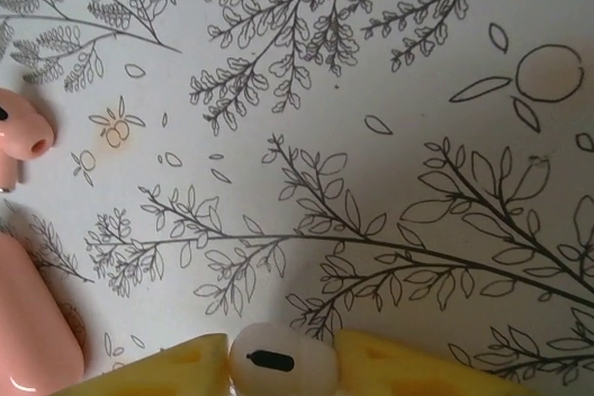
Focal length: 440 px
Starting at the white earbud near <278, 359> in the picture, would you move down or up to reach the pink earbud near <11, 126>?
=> up
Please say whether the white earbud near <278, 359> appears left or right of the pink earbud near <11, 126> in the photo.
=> right
